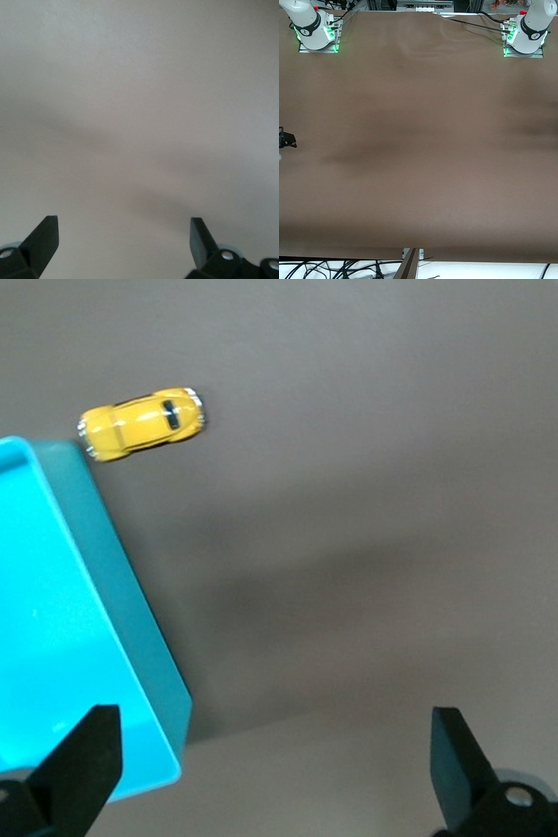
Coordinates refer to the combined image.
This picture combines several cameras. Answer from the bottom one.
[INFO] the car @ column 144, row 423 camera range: 467 mm
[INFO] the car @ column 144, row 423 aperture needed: 44 mm
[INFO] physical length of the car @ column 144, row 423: 111 mm
